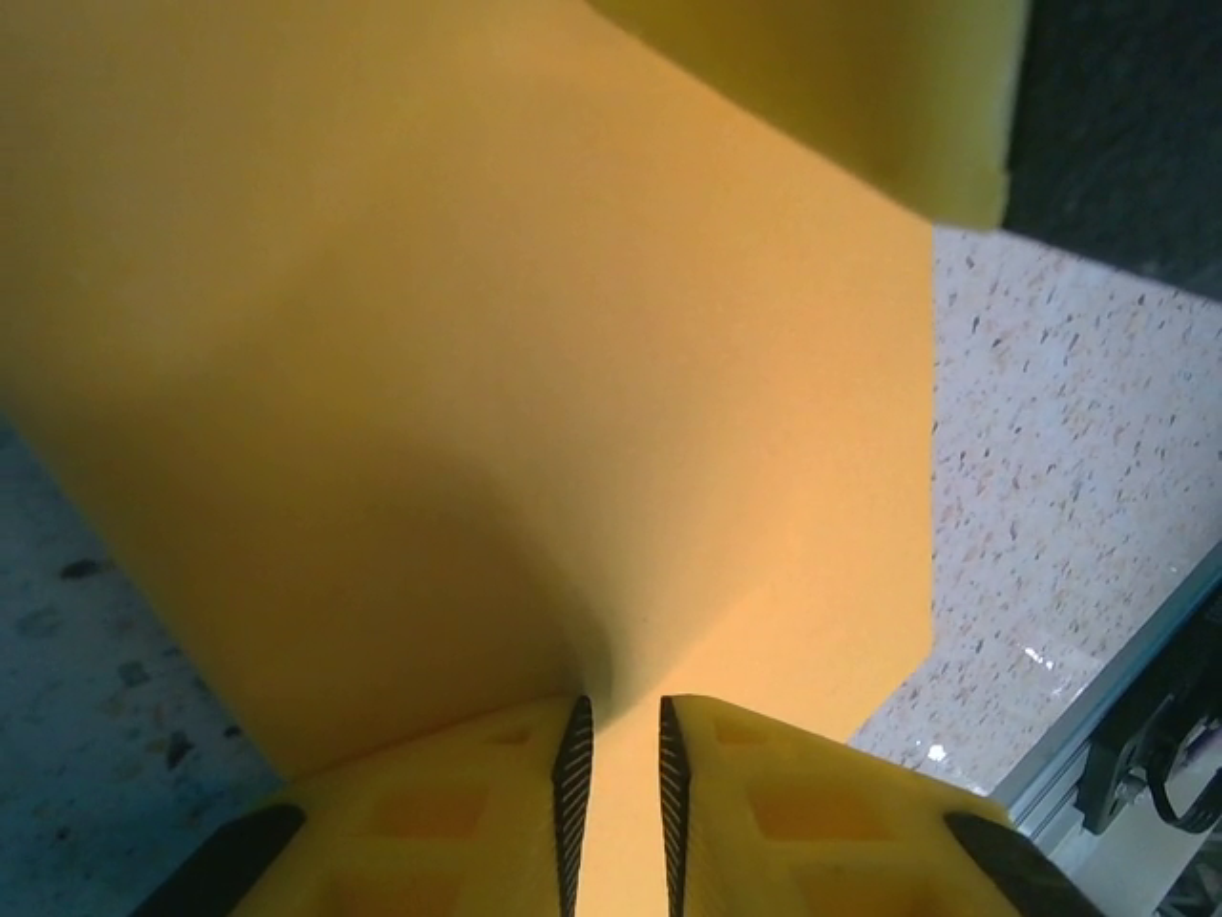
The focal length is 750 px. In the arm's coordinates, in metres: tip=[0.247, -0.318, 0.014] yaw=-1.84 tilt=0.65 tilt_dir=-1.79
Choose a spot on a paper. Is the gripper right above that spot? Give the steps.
Paper: at (480, 344)
Where the gripper would land: (609, 719)
Error right in the image: about -0.013 m
Error up in the image: about 0.052 m
Image right, in the arm's axes = (cos(yaw), sin(yaw)) = (cos(-1.84), sin(-1.84)) = (-0.266, -0.964)
Image up, in the arm's axes = (-sin(yaw), cos(yaw)) = (0.964, -0.266)
Move = error right * image right + error up * image up = -0.013 * (-0.266, -0.964) + 0.052 * (0.964, -0.266) = (0.054, -0.001) m
Goal = tip + move = (0.247, -0.318) + (0.054, -0.001) = (0.301, -0.319) m
Distance to move = sqrt(0.054^2 + (-0.001)^2) = 0.054 m
Lined up (within 0.02 m)? 0.054 >= 0.02, so no
